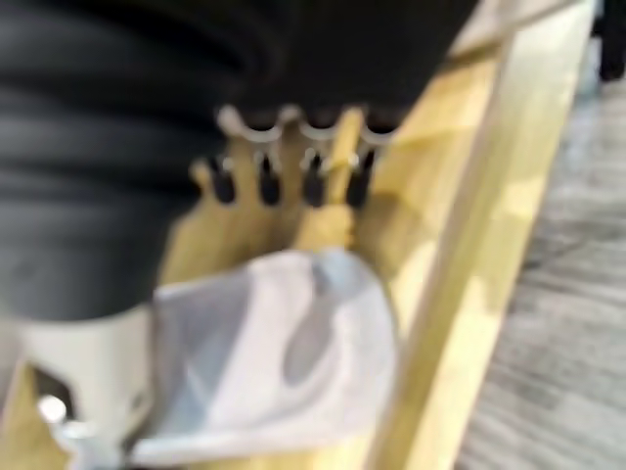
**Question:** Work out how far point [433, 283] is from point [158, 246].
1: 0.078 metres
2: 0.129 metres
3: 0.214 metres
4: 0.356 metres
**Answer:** 2

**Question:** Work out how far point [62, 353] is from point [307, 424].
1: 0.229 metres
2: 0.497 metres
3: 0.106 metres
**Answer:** 3

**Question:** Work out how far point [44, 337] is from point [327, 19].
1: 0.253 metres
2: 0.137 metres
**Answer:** 2

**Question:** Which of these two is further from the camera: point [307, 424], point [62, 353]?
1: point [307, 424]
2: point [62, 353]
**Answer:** 1

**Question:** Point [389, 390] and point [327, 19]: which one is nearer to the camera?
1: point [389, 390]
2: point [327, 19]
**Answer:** 2

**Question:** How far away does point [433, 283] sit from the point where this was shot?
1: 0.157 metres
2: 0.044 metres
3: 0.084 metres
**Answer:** 1

